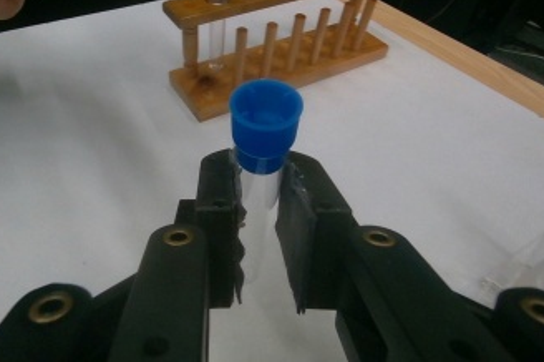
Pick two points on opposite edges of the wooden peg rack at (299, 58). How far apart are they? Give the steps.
True size ≈ 19.2 cm
Edges: (184, 60), (369, 19)
Size in the image = √((369 - 184)² + (60 - 19)²) = 189 px
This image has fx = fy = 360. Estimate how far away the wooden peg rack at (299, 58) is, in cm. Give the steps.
Distance = focal length × true size / size in the image = 360 × 19.2 / 189 = 36.6 cm
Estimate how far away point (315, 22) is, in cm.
46.1
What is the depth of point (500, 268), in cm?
23.9
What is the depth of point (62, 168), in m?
0.289
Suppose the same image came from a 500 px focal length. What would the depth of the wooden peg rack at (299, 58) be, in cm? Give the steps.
Distance = focal length × true size / size in the image = 500 × 19.2 / 189 = 50.8 cm
